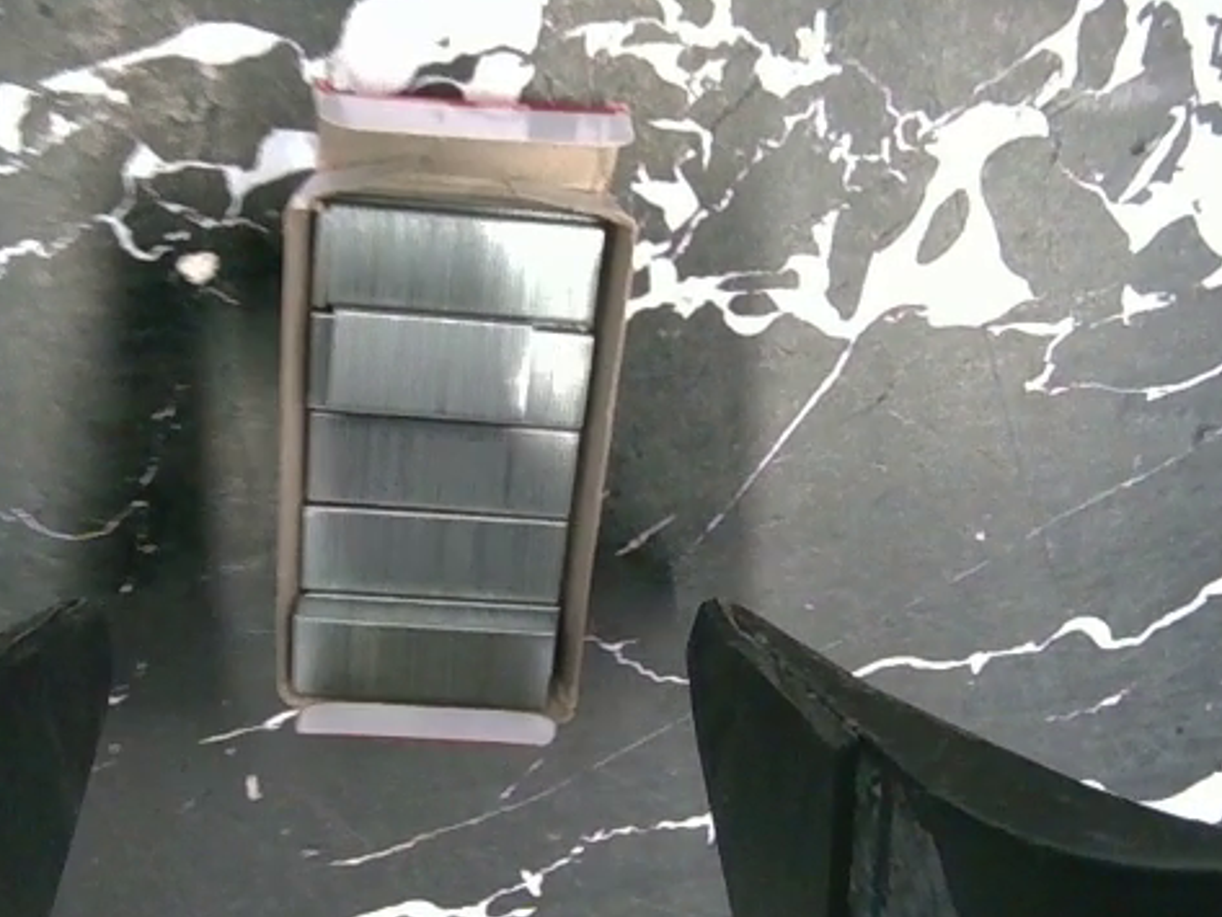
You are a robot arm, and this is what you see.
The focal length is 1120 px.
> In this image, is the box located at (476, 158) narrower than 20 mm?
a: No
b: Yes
a: No
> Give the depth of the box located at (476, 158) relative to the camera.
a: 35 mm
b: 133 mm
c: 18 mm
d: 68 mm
b: 133 mm
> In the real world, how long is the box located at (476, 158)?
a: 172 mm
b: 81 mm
b: 81 mm
